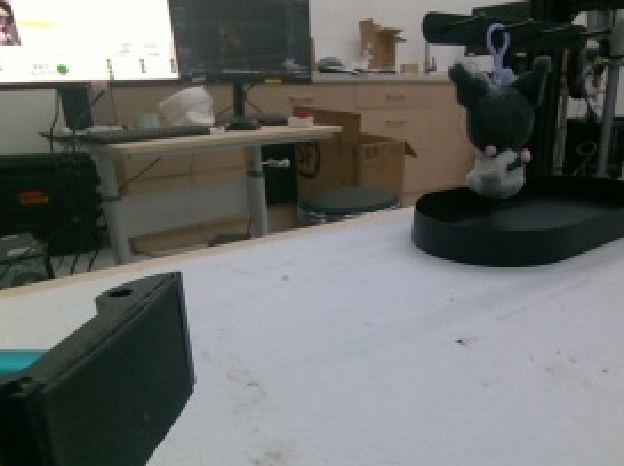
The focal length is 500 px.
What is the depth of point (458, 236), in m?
0.400
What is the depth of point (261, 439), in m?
0.206
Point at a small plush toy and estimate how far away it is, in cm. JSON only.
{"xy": [499, 103], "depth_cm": 47.6}
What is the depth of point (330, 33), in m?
2.878
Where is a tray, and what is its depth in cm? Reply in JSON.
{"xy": [453, 231], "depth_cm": 40.1}
